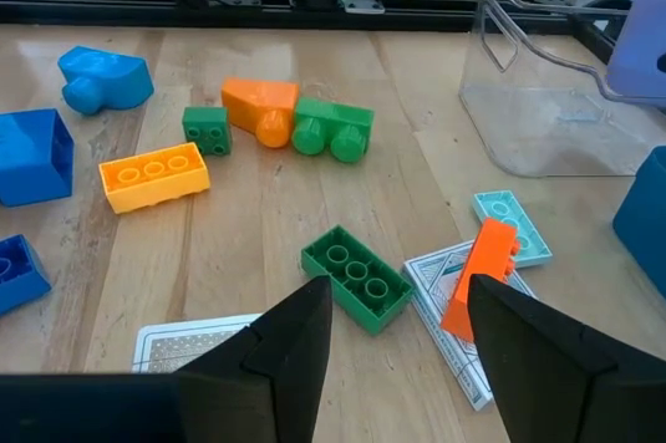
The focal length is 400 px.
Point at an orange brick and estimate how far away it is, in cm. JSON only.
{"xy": [260, 101], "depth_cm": 32.5}
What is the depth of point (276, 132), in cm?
31.9
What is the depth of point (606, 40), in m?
0.52
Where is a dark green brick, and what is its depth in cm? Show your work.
Position in the image: (204, 120)
Edges: (207, 107), (207, 154)
Apparent size = 154 - 107 = 47 px
True size ≈ 3.6 cm
Distance from the camera = focal length · true size / apparent size = 400 · 3.6 / 47 = 30.6 cm
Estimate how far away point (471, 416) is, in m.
0.21
